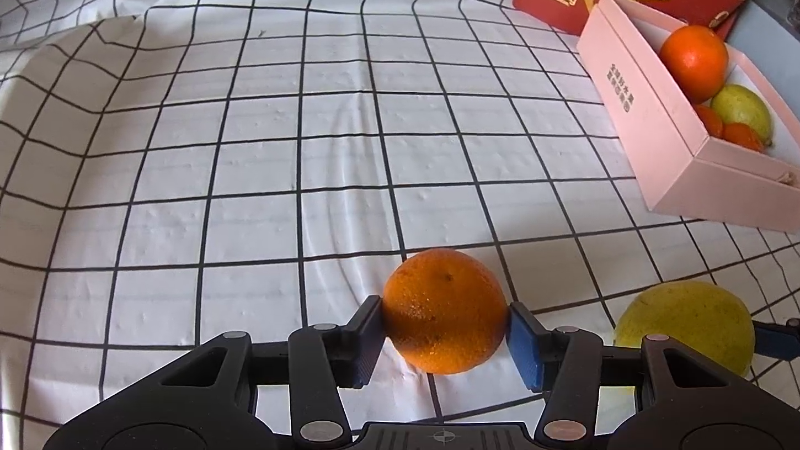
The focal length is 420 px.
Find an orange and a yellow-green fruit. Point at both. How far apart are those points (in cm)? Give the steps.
Orange: pixel (446, 311), depth: about 12.7 cm
Yellow-green fruit: pixel (700, 314), depth: about 13.6 cm
Offset in the image plane: about 10.0 cm
Depth offset = 13.6 - 12.7 = 0.9 cm
Total distance = sqrt(offset in the image plane^2 + depth offset^2) = sqrt(10.0^2 + 0.9^2) = 10.0 cm
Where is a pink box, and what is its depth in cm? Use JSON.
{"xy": [694, 174], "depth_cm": 21.2}
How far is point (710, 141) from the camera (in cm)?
19.2
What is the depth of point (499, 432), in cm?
6.1
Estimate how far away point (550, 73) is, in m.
0.315
